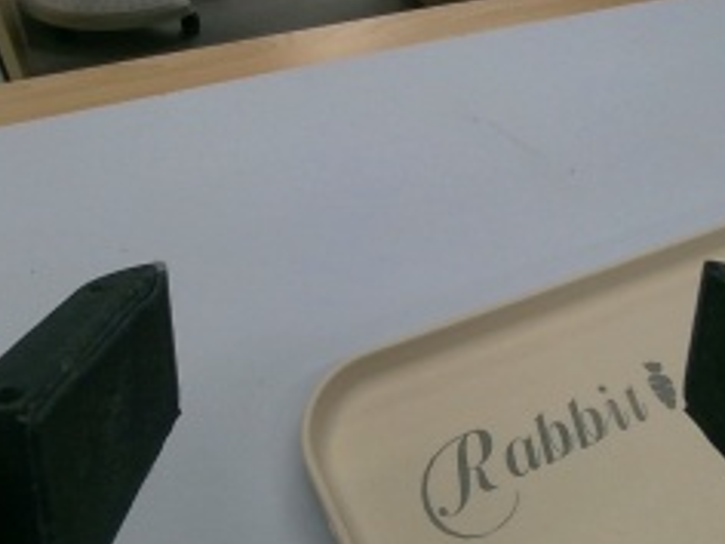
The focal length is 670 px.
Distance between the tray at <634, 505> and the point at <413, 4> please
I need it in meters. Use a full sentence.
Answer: A straight line from the tray at <634, 505> to the point at <413, 4> would be 1.947 meters long.
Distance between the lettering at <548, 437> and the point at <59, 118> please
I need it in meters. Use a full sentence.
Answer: A straight line from the lettering at <548, 437> to the point at <59, 118> would be 0.307 meters long.
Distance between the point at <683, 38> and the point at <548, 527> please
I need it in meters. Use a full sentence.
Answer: A straight line from the point at <683, 38> to the point at <548, 527> would be 0.380 meters long.
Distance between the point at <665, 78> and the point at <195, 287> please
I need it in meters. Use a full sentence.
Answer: A straight line from the point at <665, 78> to the point at <195, 287> would be 0.311 meters long.
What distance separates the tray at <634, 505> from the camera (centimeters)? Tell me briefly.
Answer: The depth of the tray at <634, 505> is 20.1 centimeters.
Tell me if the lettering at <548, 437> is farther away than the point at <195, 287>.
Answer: No
